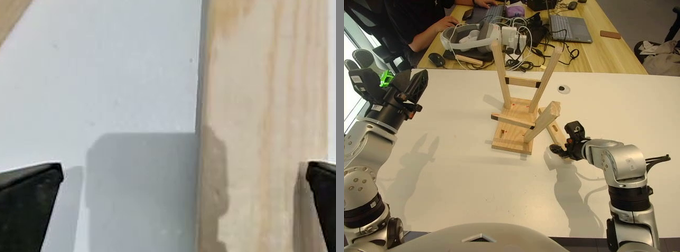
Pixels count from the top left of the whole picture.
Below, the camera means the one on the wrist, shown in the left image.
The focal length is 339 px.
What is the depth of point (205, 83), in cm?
10.2
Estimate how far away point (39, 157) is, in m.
0.121
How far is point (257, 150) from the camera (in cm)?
9.8
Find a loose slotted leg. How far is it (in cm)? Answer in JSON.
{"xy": [264, 141], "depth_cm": 9.8}
